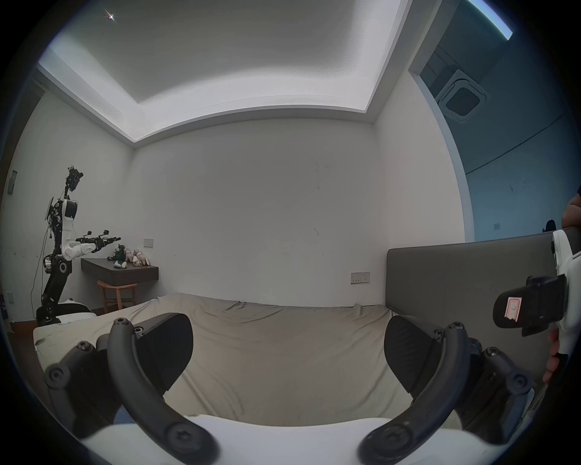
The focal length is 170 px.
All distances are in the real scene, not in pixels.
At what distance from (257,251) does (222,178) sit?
0.788 m

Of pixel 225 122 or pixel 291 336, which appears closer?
pixel 291 336

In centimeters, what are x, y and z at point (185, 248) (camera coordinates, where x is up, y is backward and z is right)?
(-15.2, -147.9, -102.6)

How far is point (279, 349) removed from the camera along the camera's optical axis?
0.705 metres

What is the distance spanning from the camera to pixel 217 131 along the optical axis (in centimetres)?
160.5

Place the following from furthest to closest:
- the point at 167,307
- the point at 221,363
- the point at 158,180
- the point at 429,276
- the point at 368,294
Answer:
the point at 158,180, the point at 368,294, the point at 167,307, the point at 429,276, the point at 221,363

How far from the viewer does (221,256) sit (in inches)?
57.37

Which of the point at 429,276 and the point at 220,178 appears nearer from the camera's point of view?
the point at 429,276

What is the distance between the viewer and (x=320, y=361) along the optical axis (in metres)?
0.597

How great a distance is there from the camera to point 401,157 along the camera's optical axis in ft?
3.733

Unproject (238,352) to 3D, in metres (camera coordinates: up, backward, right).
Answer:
(-0.545, -0.638, -0.236)

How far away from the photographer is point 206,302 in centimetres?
127.9

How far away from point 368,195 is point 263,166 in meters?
1.019

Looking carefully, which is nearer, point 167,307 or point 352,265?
point 167,307

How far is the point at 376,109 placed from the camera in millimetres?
1311

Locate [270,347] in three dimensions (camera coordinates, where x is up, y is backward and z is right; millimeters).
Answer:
(-558, -721, -98)

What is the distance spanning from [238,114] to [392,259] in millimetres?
2040

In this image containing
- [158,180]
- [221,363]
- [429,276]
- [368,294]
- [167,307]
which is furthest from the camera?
[158,180]

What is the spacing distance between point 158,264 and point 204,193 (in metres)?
0.929

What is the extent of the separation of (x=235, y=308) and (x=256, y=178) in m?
1.142

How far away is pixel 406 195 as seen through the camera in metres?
1.131

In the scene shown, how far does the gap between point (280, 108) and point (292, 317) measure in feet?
6.195

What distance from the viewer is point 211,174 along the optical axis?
154.6 centimetres
